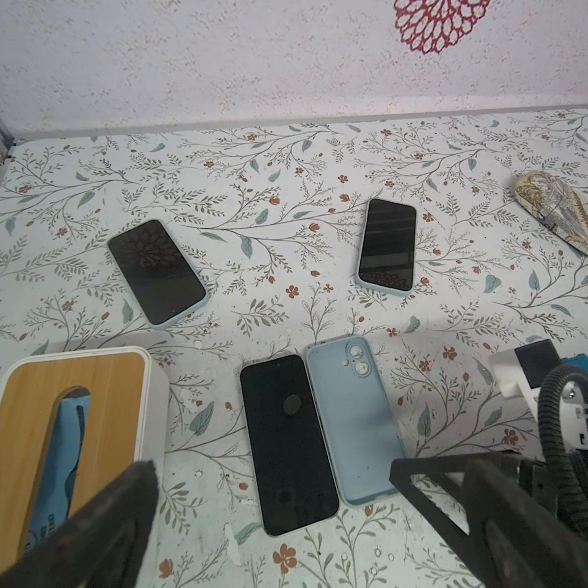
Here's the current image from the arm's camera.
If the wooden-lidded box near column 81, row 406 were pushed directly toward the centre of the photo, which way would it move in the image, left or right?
right
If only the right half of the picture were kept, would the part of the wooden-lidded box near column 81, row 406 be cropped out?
yes
